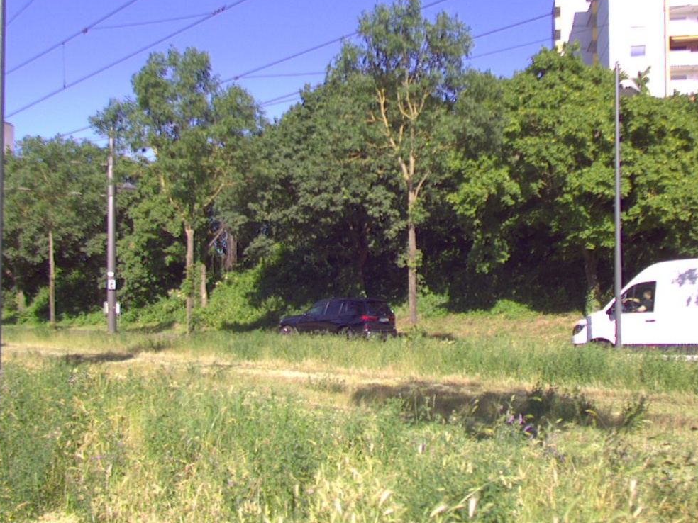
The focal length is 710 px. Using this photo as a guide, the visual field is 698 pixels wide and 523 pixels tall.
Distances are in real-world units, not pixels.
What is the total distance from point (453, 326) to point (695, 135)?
39.8ft

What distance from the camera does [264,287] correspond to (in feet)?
136

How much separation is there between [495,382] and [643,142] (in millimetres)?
19290

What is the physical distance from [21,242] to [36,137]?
16822 millimetres

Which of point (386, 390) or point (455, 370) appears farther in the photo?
point (455, 370)

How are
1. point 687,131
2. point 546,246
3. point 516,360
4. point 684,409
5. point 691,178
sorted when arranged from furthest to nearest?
point 546,246, point 687,131, point 691,178, point 516,360, point 684,409

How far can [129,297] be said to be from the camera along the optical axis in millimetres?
50762

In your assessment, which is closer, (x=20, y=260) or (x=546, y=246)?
(x=546, y=246)

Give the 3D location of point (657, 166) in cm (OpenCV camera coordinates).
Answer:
(1036, -310, 2362)

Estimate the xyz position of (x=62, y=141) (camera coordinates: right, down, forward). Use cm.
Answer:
(-1289, -524, 3242)

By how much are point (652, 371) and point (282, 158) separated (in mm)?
23568

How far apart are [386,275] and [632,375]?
29314 mm

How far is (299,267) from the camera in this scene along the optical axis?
1741 inches

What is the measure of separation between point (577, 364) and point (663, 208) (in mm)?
14540

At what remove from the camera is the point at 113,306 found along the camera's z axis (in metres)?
44.7

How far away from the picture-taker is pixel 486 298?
32854 millimetres

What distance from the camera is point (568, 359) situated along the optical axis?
36.5 feet

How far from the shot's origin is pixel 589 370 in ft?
34.8

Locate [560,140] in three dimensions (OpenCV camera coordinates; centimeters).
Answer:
(727, -402, 2431)

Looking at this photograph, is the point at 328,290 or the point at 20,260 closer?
the point at 328,290

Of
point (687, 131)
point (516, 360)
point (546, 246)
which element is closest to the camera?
point (516, 360)

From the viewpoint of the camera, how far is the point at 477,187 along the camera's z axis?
26518 mm

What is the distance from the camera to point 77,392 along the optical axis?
8.10 meters
